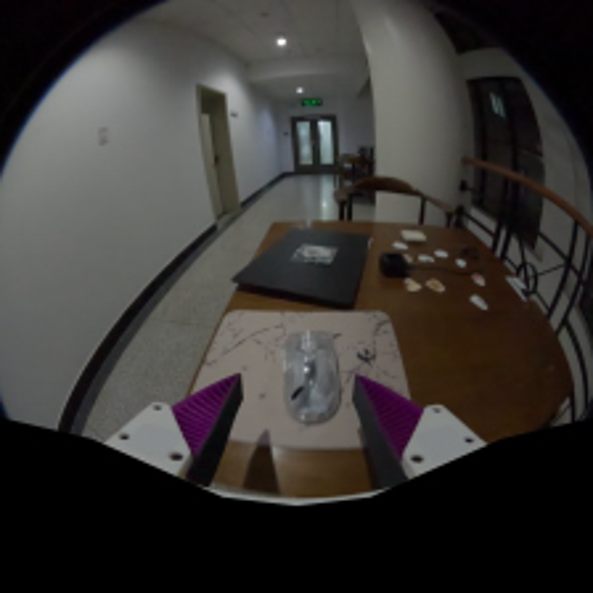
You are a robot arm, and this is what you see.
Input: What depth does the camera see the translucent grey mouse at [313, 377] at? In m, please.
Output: 0.24 m
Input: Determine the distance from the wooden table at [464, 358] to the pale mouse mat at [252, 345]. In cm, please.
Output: 31 cm
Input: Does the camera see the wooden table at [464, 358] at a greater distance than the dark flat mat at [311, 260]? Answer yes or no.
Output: no
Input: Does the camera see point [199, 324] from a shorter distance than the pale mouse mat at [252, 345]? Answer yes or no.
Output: no
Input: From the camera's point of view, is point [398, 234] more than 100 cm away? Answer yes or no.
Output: no
